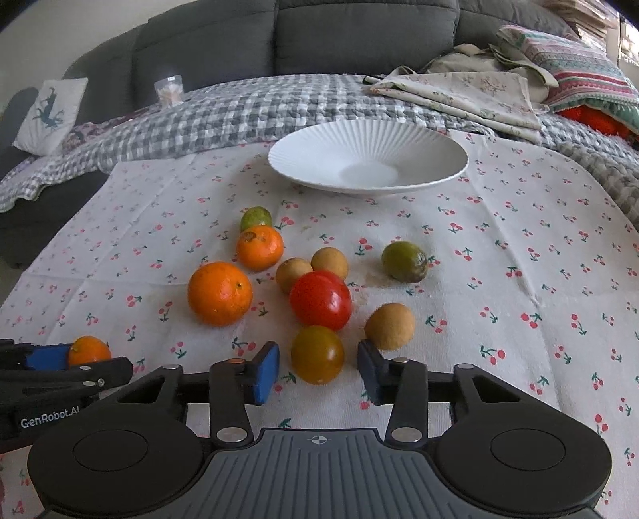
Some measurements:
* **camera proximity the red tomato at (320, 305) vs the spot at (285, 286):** The red tomato at (320, 305)
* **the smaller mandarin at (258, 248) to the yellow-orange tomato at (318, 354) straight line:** 97 millimetres
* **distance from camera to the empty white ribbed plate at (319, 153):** 335 millimetres
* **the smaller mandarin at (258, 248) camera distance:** 210 millimetres
